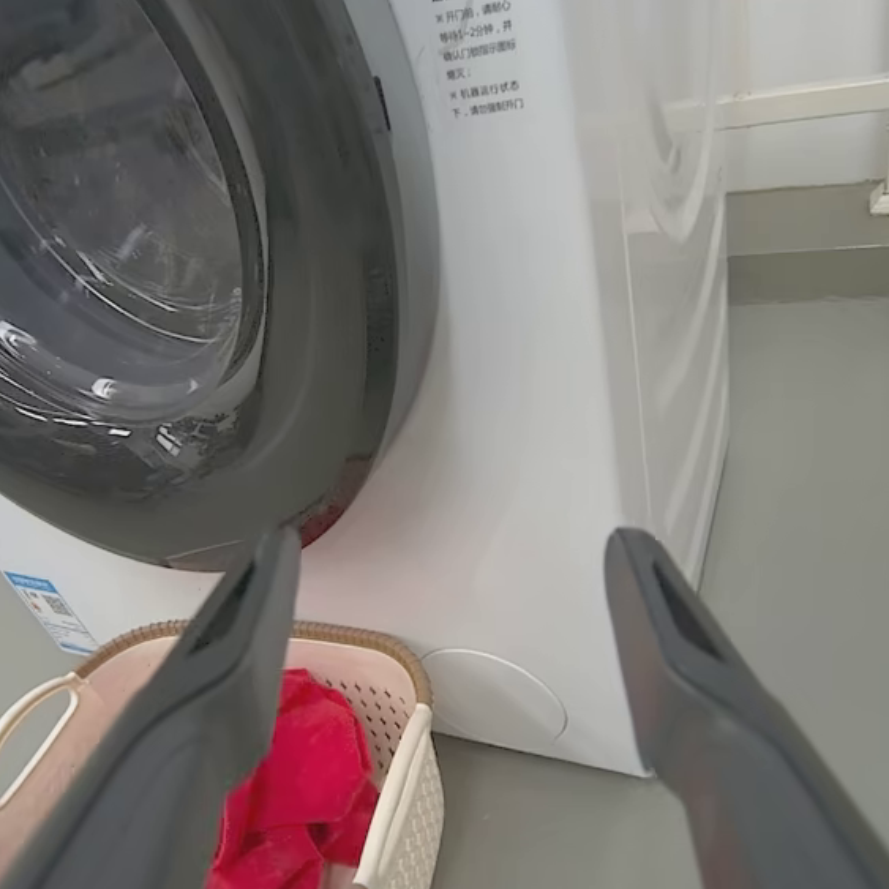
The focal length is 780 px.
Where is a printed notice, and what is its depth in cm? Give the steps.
Pixel: (472, 13)
Edge pixels: (439, 52), (519, 44)
Apparent span = sqrt((519 - 439)^2 + (52 - 44)^2) = 80 px
Real span ≈ 3.3 cm
Distance = focal length * real span / apparent span = 780 * 3.3 / 80 = 32.2 cm
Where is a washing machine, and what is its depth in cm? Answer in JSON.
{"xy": [368, 112], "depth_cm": 30.6}
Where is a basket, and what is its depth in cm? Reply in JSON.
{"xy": [382, 681], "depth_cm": 58.0}
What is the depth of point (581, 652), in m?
0.507
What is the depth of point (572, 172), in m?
0.330
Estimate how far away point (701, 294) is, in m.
0.649
